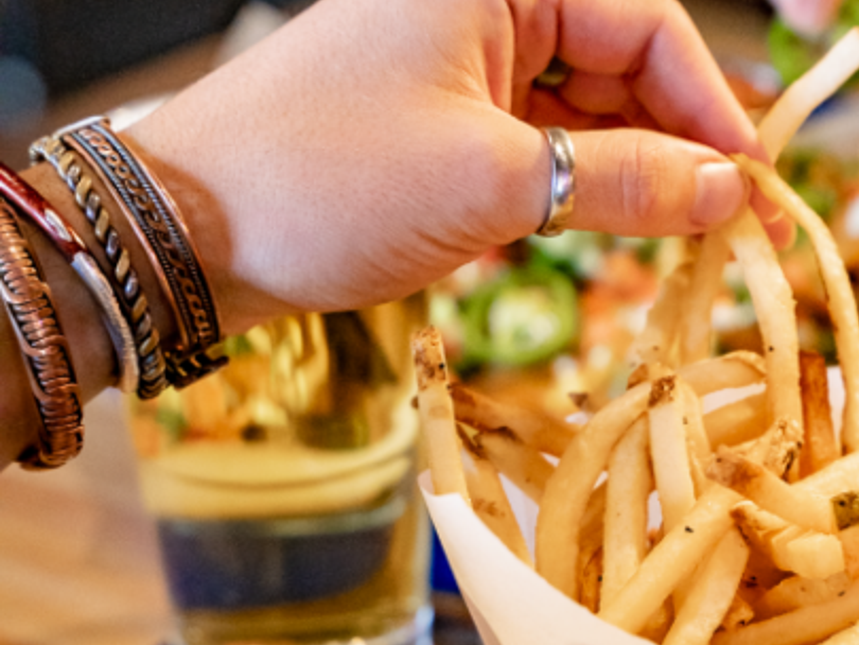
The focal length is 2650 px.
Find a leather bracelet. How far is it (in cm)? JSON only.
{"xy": [158, 245], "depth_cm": 55.9}
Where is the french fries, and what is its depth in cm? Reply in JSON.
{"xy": [754, 482], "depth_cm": 52.2}
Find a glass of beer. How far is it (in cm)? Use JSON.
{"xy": [291, 529], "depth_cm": 67.7}
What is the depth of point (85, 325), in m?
0.570
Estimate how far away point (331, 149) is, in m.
0.559
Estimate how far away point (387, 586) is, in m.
0.698
